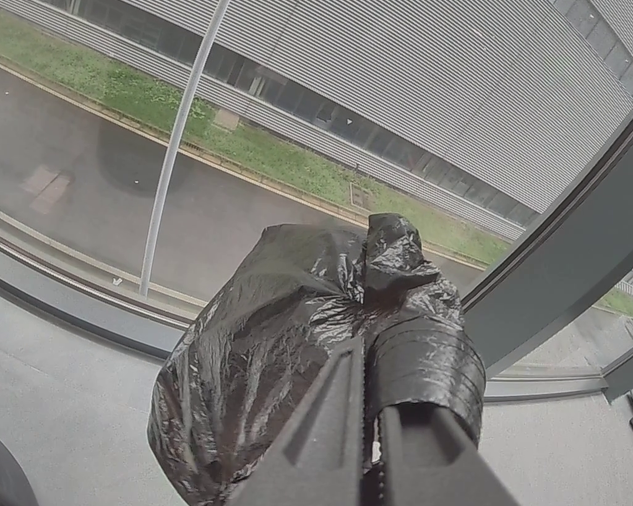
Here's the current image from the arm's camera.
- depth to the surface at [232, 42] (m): 0.339
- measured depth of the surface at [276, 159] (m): 0.458
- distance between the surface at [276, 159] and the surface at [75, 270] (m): 0.547
